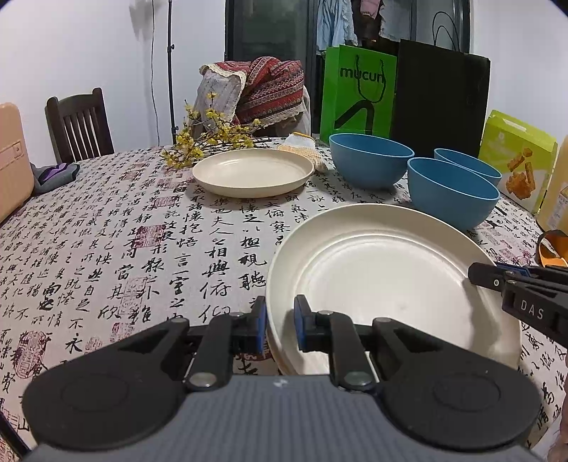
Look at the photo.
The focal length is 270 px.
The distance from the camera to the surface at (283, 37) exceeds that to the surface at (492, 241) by 137.1 cm.
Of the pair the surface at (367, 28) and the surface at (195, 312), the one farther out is the surface at (367, 28).
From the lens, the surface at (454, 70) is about 48.2 cm away.
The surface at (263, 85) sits 104.3 cm from the camera.
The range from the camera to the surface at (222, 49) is 158.9 cm.
